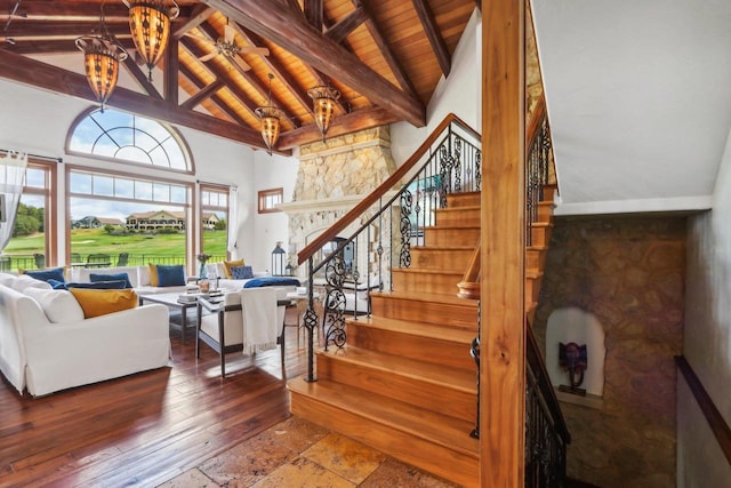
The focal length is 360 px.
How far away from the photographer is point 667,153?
7.01ft

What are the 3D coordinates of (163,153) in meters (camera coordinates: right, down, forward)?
(-4.42, -1.98, 7.85)

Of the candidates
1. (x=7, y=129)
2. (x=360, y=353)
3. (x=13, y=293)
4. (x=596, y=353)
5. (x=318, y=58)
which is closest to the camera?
(x=360, y=353)

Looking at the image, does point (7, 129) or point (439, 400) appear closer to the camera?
point (439, 400)

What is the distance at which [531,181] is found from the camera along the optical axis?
2.57 metres

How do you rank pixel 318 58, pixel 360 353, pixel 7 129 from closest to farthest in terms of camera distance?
1. pixel 360 353
2. pixel 318 58
3. pixel 7 129

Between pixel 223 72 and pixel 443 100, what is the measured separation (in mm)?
4555

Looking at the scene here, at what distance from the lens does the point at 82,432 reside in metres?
2.28

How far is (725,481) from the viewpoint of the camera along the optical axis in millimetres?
2016

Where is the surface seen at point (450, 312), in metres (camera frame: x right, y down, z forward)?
(0.60, 0.48, 2.54)

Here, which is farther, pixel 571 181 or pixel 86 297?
pixel 86 297

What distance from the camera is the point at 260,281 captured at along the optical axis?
16.5 ft

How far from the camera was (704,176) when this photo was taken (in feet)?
7.40

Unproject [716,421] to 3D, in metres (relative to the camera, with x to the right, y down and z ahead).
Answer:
(2.09, 1.05, 2.13)

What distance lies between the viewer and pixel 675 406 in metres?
3.17

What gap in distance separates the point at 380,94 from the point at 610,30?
3909mm

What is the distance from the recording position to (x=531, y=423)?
190cm

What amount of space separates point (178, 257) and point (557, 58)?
8.41 metres

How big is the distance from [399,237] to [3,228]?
652 centimetres

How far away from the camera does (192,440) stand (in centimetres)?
217

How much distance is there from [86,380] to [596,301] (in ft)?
15.3

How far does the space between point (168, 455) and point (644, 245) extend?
13.4 ft
